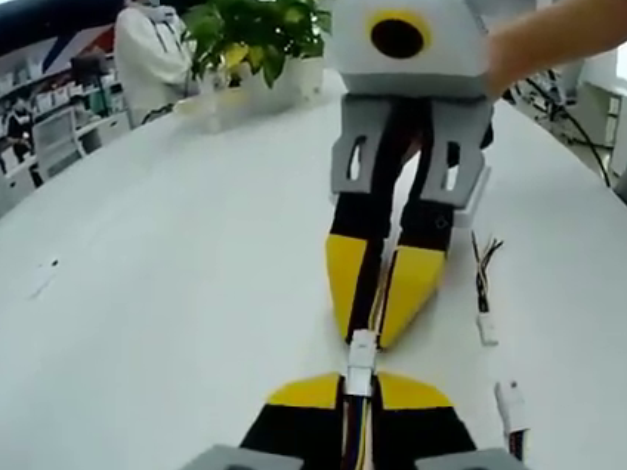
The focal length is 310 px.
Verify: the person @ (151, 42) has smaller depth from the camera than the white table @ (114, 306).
no

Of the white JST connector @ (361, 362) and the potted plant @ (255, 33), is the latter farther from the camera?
yes

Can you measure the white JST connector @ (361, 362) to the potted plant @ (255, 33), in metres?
0.626 metres

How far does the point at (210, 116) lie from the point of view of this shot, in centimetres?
59.9 centimetres

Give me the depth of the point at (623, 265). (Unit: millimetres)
139 millimetres

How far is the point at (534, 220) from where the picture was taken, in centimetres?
20.3 centimetres

